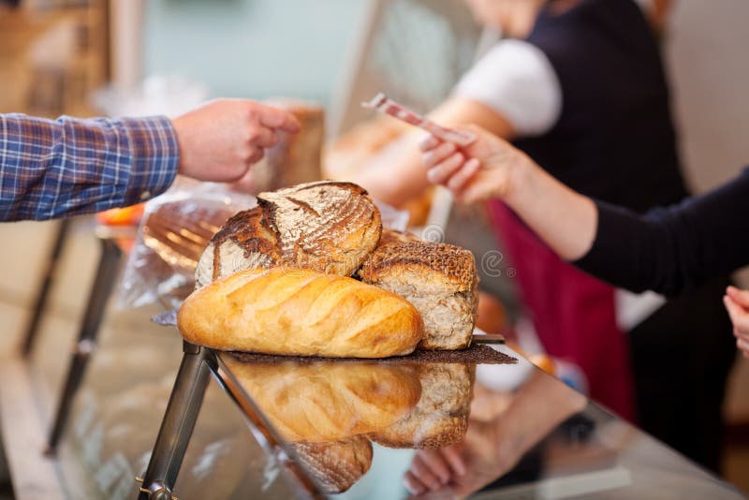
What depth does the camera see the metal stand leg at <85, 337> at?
around 2.32 m
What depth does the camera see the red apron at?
around 2.81 m
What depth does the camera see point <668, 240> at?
around 2.04 m
